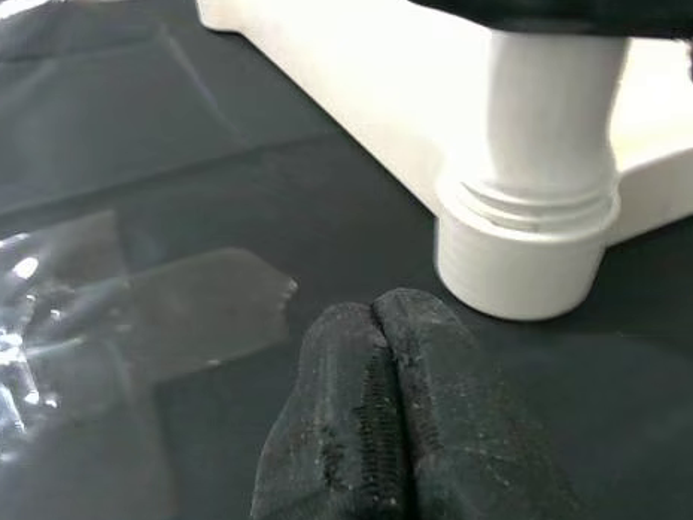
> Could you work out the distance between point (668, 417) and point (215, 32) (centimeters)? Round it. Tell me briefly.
Straight-line distance, point (668, 417) to point (215, 32): 39 cm.
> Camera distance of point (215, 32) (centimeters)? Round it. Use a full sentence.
The camera is separated from point (215, 32) by 45 cm.
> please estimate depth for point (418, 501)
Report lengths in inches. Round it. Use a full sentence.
Looking through the camera, point (418, 501) is about 2 in away.
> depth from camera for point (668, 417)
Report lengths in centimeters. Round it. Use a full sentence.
From the lens, point (668, 417) is about 18 cm away.
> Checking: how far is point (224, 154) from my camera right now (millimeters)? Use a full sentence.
In camera coordinates, point (224, 154) has a depth of 307 mm.
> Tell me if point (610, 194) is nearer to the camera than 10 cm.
nope
